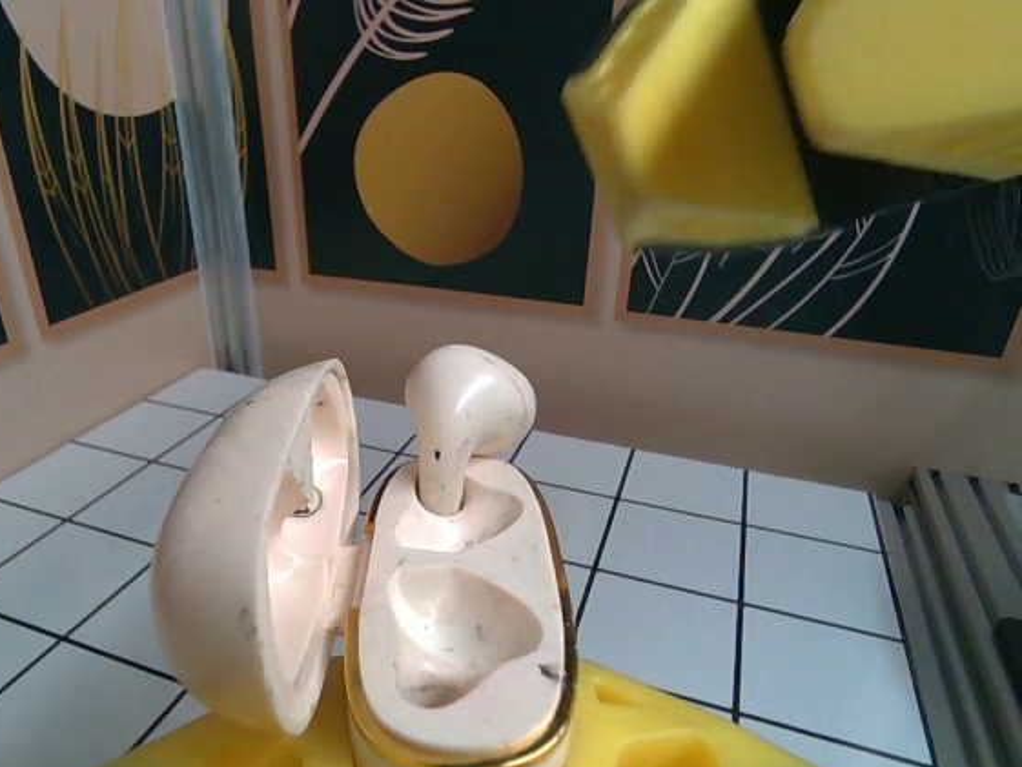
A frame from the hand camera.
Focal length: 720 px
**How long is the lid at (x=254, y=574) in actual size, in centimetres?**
4.1 centimetres.

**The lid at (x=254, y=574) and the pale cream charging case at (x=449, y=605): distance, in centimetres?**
2.3 centimetres.

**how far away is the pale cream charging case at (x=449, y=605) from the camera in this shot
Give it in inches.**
3.1 inches.

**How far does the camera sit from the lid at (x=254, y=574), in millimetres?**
65 millimetres.

